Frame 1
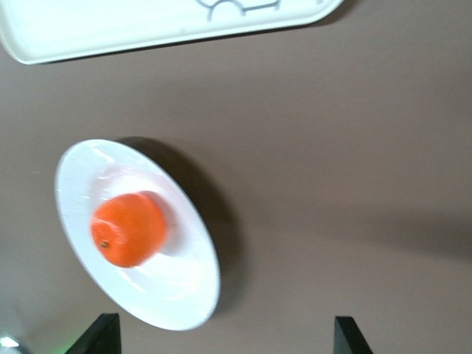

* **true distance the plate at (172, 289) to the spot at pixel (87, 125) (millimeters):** 204
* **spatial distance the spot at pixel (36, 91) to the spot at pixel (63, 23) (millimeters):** 107
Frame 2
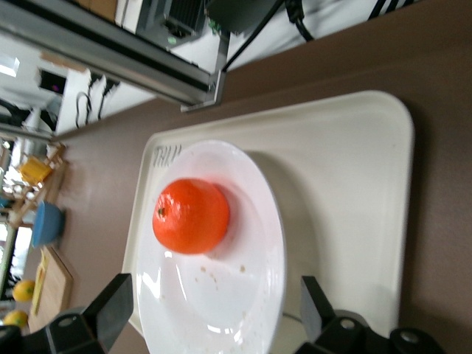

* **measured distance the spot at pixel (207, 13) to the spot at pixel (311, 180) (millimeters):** 215
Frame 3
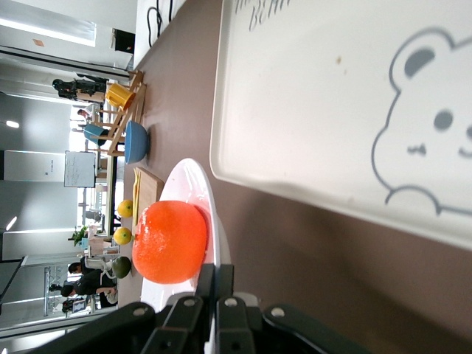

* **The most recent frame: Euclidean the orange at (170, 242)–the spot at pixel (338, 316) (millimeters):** 138
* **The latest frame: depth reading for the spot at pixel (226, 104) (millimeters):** 386
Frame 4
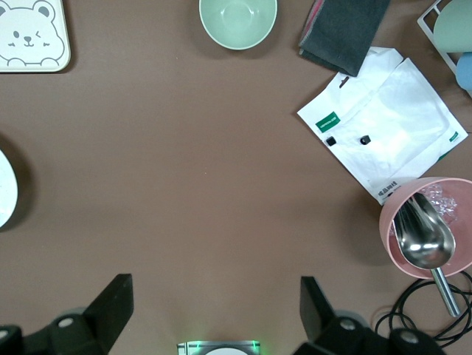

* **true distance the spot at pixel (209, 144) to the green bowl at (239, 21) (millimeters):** 216
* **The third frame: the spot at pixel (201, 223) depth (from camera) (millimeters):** 239
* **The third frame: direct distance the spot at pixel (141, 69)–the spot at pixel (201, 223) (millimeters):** 957
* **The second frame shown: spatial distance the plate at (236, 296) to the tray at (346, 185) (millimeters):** 143
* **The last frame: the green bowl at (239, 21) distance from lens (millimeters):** 478
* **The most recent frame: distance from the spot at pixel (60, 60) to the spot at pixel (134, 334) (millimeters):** 593
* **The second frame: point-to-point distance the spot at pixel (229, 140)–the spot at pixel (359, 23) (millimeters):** 158
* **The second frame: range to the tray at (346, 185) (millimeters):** 202
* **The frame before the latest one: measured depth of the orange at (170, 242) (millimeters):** 222
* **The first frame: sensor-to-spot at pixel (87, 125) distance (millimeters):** 406
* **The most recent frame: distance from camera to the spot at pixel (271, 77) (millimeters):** 513
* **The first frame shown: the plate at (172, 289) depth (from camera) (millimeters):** 406
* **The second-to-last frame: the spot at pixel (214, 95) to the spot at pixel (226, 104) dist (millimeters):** 26
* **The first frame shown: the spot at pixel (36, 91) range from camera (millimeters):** 432
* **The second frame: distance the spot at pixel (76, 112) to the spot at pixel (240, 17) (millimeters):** 876
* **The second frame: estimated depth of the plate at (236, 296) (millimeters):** 261
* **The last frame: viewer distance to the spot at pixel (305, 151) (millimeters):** 553
